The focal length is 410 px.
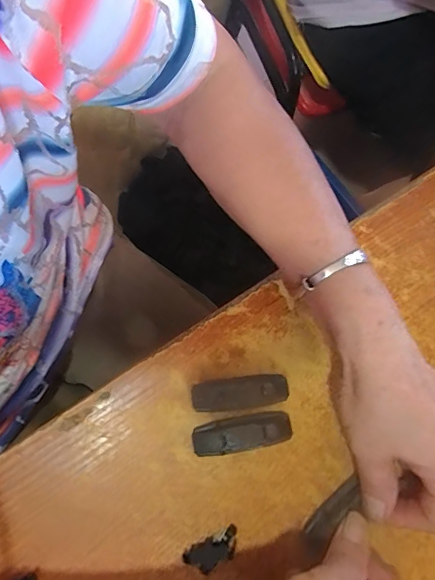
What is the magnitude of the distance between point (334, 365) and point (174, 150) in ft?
2.386

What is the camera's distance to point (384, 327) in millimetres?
261

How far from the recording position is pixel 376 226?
0.370 m

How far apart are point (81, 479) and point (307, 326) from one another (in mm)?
207

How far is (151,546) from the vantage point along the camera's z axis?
0.999 feet

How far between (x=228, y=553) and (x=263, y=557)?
25mm

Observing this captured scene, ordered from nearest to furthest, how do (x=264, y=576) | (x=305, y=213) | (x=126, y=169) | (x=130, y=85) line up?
(x=130, y=85) < (x=305, y=213) < (x=264, y=576) < (x=126, y=169)

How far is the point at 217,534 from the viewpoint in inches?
12.19

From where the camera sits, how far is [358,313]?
25.5cm

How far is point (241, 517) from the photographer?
0.315 m

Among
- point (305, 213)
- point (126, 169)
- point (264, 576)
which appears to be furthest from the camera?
point (126, 169)

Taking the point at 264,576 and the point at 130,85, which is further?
the point at 264,576

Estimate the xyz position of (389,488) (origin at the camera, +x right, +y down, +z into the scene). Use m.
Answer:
(0.109, 0.125, 0.288)

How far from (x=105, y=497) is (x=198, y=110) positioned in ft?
0.926

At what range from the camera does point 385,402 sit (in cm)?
26.0

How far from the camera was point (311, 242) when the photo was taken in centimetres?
26.5

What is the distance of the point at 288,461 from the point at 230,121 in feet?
0.822

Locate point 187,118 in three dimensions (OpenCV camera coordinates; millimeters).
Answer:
(-21, -121, 275)

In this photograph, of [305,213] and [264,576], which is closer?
[305,213]

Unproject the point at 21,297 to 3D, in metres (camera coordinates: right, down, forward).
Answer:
(-0.153, 0.005, 0.312)

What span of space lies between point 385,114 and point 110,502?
1.943 feet

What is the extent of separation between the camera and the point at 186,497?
31.3 cm
